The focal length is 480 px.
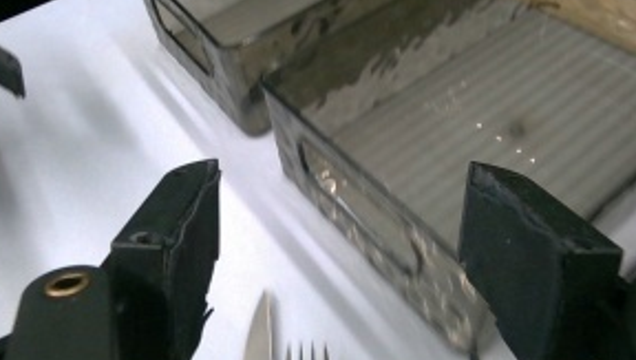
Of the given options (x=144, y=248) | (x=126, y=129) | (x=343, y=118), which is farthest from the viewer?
(x=126, y=129)

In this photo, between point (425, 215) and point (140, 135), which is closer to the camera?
point (425, 215)

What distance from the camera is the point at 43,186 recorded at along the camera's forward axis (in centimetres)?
31.3

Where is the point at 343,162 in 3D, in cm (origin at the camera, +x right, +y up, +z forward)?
(1.1, 0.8, 20.6)

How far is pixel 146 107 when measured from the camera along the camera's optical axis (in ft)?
1.145

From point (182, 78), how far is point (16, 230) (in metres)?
0.157

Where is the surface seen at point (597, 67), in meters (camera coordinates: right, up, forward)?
(0.188, 0.076, 0.328)

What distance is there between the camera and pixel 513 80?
32.8 centimetres

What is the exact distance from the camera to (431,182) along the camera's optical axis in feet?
0.932

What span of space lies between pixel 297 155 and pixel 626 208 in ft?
0.577

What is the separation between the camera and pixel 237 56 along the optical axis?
10.24 inches

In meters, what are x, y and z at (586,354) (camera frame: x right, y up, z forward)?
(0.040, -0.026, 0.075)

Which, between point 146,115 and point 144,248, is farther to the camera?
point 146,115

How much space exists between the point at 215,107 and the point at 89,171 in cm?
9.7

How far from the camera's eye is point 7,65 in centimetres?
25.0

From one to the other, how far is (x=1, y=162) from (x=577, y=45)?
0.420 m

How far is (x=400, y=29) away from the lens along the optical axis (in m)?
0.293

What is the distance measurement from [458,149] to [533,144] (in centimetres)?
4.4

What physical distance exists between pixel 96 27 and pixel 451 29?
31.1 centimetres

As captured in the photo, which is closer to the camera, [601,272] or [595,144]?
[601,272]

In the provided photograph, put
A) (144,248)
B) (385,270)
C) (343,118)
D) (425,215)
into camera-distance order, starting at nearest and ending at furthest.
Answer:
(144,248) < (385,270) < (425,215) < (343,118)

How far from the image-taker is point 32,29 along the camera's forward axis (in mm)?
431

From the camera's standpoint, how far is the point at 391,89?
0.326 meters
